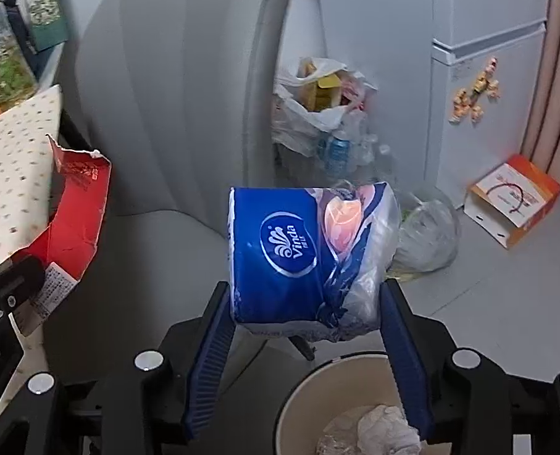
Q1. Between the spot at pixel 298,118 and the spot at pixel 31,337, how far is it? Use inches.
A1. 33.8 inches

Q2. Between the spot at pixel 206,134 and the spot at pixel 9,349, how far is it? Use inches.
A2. 17.0 inches

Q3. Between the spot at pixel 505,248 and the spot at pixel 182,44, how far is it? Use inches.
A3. 40.1 inches

